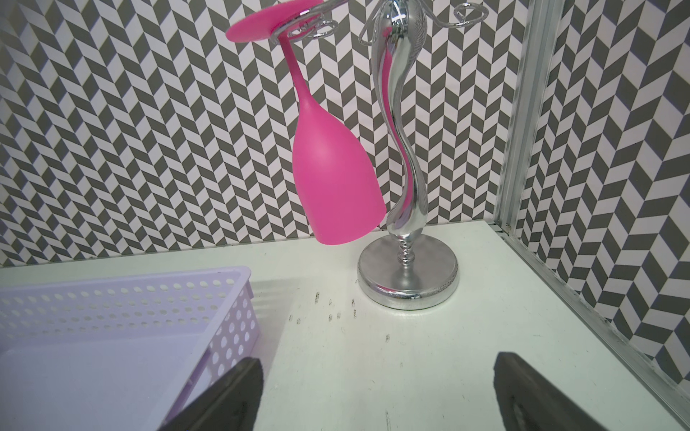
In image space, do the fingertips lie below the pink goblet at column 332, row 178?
Yes.
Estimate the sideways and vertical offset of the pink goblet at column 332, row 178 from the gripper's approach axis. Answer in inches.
Go 1.1 inches to the left and 1.1 inches up.
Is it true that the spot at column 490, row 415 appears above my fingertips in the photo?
No.
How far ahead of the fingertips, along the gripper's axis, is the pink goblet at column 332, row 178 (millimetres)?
144 millimetres forward.
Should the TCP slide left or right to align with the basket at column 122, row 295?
Left.
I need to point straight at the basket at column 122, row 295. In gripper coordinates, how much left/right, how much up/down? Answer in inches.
The in-plane displacement from the gripper axis to the basket at column 122, row 295 amounts to 10.8 inches to the left and 3.9 inches down.
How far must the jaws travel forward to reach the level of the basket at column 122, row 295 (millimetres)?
144 millimetres more.
